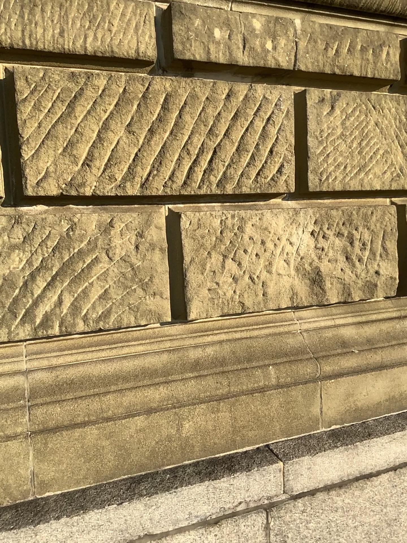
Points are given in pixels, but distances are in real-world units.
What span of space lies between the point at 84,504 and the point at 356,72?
2.06 meters

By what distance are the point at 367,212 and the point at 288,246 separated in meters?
0.44

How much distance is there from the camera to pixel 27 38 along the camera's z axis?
5.13 ft

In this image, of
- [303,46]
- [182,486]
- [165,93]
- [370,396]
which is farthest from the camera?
[370,396]

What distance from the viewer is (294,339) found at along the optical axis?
2021 millimetres

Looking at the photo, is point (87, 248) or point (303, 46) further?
point (303, 46)

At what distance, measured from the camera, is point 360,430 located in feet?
6.26

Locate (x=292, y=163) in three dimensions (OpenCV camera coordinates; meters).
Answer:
(0.39, -0.44, 1.95)

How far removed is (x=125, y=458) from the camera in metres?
1.65

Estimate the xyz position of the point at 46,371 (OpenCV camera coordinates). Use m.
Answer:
(-0.58, 0.39, 1.67)

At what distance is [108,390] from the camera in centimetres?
167

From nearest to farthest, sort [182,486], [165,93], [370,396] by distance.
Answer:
[182,486], [165,93], [370,396]

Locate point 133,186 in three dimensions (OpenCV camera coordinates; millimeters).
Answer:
(-262, -299, 1708)

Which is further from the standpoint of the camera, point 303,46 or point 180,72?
point 303,46

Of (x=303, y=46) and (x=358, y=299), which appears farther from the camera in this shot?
(x=358, y=299)

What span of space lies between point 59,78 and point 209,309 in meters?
1.03

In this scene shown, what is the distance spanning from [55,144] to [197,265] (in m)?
0.70

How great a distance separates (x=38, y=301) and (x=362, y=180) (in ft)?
4.92

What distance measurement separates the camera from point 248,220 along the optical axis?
6.23ft

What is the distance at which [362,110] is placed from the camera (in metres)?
2.07

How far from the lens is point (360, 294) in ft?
7.03

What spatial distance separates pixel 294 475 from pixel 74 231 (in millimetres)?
1261

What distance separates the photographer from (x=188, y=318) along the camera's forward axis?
1.87 metres
